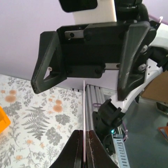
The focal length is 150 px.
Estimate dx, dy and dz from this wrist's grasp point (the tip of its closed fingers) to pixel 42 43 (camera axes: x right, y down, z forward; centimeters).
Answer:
(-4.6, -7.9, 7.2)

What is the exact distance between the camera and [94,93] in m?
0.819

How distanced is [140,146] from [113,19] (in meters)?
0.588

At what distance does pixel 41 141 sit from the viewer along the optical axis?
0.502m

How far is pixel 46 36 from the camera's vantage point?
174 mm

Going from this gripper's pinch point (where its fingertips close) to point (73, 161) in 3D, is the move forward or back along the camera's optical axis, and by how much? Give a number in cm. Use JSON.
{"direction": "back", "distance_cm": 3.7}

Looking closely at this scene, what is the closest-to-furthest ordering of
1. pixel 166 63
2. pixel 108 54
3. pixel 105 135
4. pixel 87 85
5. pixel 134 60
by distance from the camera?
pixel 134 60
pixel 108 54
pixel 166 63
pixel 105 135
pixel 87 85

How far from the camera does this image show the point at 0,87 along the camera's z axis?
2.099 ft

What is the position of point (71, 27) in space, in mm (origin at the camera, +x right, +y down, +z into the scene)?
(-16, -72, 191)

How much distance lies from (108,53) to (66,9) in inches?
2.79

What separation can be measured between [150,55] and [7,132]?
529 millimetres

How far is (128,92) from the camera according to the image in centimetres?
13.7

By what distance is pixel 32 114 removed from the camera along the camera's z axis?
58.1cm

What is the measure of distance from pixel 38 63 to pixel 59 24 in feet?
1.896

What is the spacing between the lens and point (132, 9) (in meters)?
0.217

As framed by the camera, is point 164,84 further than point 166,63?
Yes

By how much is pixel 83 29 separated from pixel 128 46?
7.0 centimetres

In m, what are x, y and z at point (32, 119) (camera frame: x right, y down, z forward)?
(-0.191, 0.132, 0.564)

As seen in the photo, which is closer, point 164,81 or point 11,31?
point 11,31

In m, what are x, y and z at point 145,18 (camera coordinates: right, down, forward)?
(0.096, -0.103, 0.237)

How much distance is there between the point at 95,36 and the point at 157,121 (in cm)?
75.3

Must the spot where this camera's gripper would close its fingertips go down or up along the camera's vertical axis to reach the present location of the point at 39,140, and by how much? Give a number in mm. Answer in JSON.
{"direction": "down", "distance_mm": 156}

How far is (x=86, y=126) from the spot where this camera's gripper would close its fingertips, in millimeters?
538

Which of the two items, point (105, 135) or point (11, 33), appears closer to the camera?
point (105, 135)

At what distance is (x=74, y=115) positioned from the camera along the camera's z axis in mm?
646

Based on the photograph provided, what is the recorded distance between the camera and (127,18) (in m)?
0.224

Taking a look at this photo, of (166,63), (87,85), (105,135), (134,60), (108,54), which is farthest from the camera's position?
(87,85)
